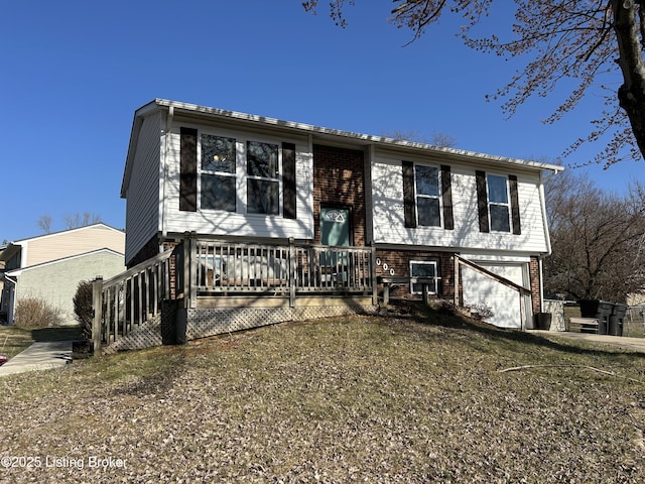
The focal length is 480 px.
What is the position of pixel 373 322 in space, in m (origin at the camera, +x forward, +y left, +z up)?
(9.05, -0.95, -1.50)

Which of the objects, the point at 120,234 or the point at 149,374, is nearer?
the point at 149,374

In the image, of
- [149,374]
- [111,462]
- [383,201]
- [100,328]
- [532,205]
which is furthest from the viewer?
[532,205]

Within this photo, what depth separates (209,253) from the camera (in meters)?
10.1

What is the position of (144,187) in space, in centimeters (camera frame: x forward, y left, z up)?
(1312, 483, 149)

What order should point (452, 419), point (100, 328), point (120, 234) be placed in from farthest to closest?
point (120, 234) > point (100, 328) > point (452, 419)

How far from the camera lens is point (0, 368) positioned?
809 centimetres

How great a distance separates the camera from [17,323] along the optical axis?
22.5 m

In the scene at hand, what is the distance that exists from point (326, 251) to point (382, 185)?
4340 mm

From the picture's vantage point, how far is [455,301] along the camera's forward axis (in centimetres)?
1173

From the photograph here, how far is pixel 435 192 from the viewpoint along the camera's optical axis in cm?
1423

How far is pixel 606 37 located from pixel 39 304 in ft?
82.5

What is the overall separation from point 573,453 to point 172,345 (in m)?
6.19

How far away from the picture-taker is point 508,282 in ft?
39.8

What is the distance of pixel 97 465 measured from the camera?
382cm

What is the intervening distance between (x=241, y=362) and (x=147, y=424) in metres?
2.04

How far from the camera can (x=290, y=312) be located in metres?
9.16

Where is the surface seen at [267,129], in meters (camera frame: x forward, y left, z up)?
(11.83, 1.35, 2.75)

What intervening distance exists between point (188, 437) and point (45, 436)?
1299mm

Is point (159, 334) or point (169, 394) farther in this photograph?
point (159, 334)

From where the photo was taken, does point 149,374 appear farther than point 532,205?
No

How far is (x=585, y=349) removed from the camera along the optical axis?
923 cm

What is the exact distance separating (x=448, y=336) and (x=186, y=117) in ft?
24.2
